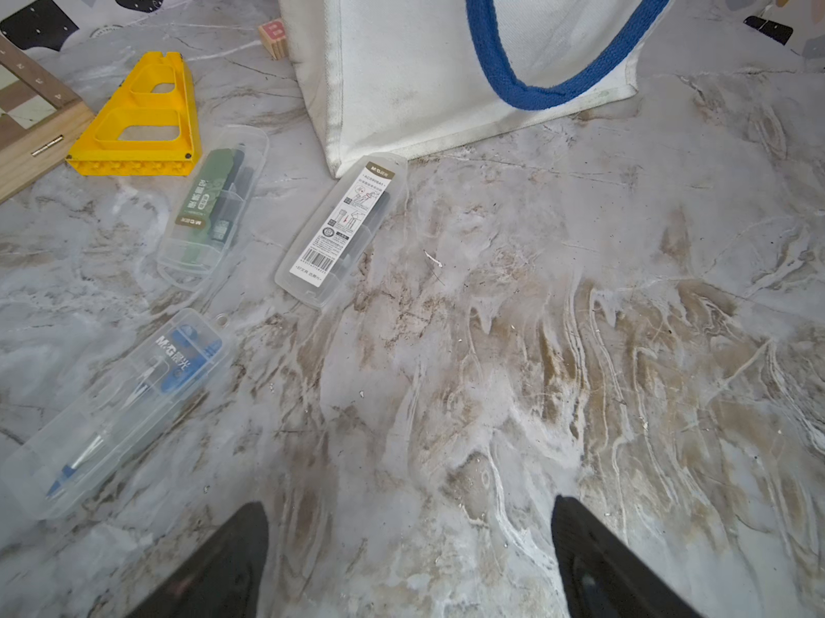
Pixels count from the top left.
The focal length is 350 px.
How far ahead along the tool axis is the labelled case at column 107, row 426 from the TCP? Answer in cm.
9.3 cm
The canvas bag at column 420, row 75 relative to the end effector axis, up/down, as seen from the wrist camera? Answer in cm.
12.2 cm up
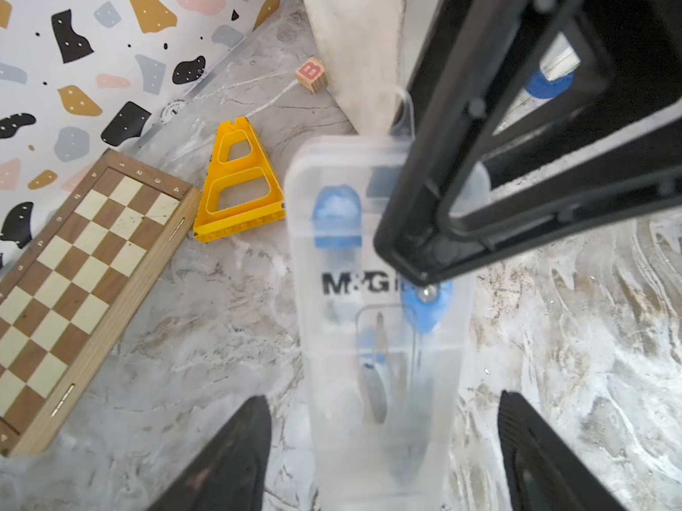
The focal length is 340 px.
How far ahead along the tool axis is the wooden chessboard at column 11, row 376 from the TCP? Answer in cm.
13.5 cm
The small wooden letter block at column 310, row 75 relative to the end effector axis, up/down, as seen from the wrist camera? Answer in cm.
4.7 cm up
